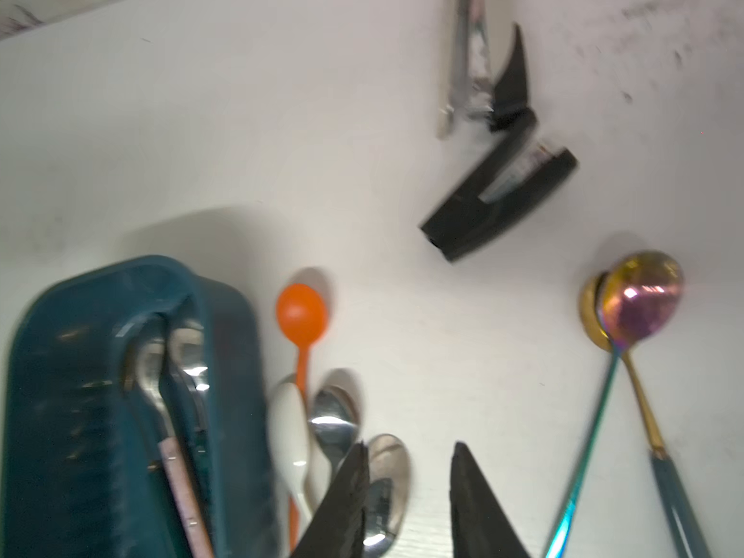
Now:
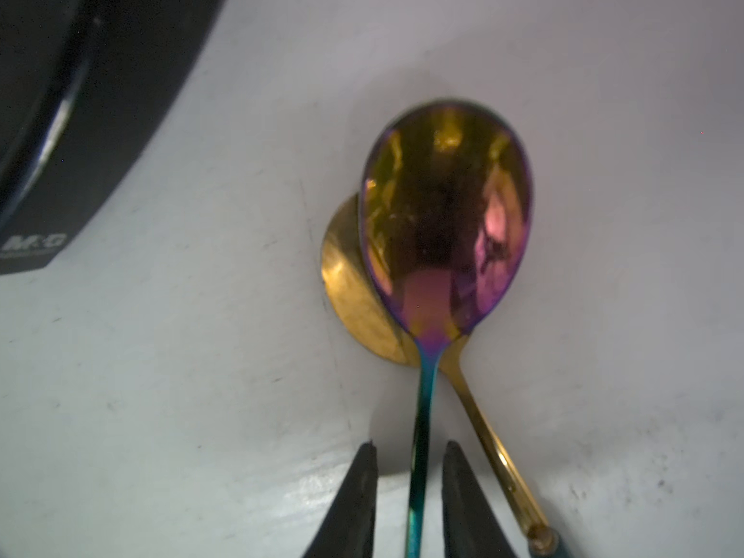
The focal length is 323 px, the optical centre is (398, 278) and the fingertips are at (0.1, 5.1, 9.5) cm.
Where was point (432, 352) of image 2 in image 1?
[619, 347]
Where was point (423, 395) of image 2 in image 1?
[611, 368]
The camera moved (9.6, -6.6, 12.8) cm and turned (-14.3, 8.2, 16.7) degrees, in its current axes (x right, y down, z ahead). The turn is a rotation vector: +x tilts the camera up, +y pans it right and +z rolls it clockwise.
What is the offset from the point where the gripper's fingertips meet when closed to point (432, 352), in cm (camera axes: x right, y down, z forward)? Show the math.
Match in image 1: (619, 347)
Lens distortion: small
Without the rotation = (619, 347) rotated by (14.3, -8.2, -16.7) degrees = (556, 210)
Parallax in y = 210 - 352 = -142 px
Pixels from centre = 210 - 278 = -68 px
Depth = (focal length · move down - pixels from centre · move ahead) / parallax = (323 · (-6.6) - (-68) · 12.8) / (-142) = (-2131.8 - (-870.4)) / (-142) = -1261.4 / (-142) = 8.9 cm
Right of the camera = (x - centre x) · depth / focal length = (432 - 398) · 8.9 / 323 = 0.9 cm
Down from the camera = (y - centre y) · depth / focal length = (352 - 278) · 8.9 / 323 = 2.0 cm
Offset = (right, down, depth) - fingertips = (0.9, 2.0, 8.9) - (0.1, 5.1, 9.5) = (0.8, -3.1, -0.6) cm
Between the fingers? no
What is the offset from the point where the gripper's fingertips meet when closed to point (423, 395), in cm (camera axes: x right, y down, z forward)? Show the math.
Match in image 1: (611, 368)
Lens distortion: small
Without the rotation = (611, 368) rotated by (14.3, -8.2, -16.7) degrees = (552, 230)
Parallax in y = 230 - 395 = -165 px
Pixels from centre = 230 - 278 = -48 px
Depth = (focal length · move down - pixels from centre · move ahead) / parallax = (323 · (-6.6) - (-48) · 12.8) / (-165) = (-2131.8 - (-614.4)) / (-165) = -1517.4 / (-165) = 9.2 cm
Right of the camera ≈ 0.7 cm
Down from the camera ≈ 3.1 cm
Offset = (right, down, depth) - fingertips = (0.7, 3.1, 9.2) - (0.1, 5.1, 9.5) = (0.6, -2.0, -0.3) cm
Between the fingers? no
